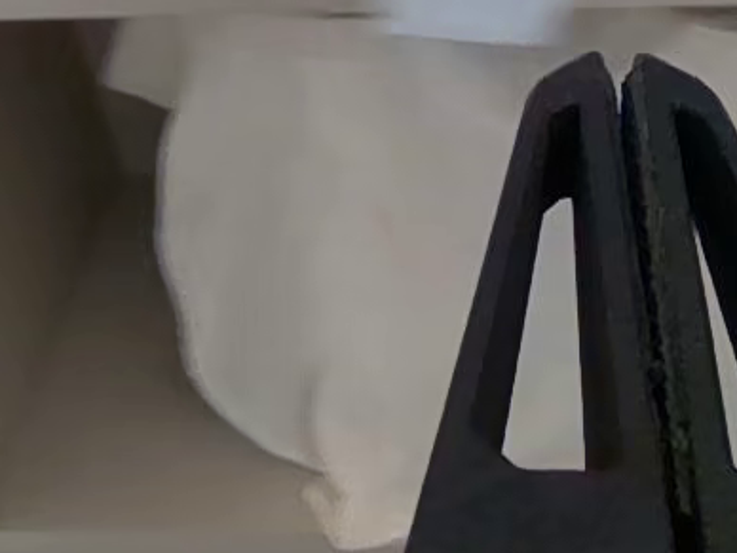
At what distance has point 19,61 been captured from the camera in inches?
34.19

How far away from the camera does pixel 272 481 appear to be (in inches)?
32.69

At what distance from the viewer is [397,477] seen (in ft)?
2.530

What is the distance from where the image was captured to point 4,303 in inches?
33.62

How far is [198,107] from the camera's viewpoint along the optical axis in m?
0.684

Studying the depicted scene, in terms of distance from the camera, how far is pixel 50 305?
922mm

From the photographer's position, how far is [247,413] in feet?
2.651

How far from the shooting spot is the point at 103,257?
981 mm

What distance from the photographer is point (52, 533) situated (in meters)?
0.829
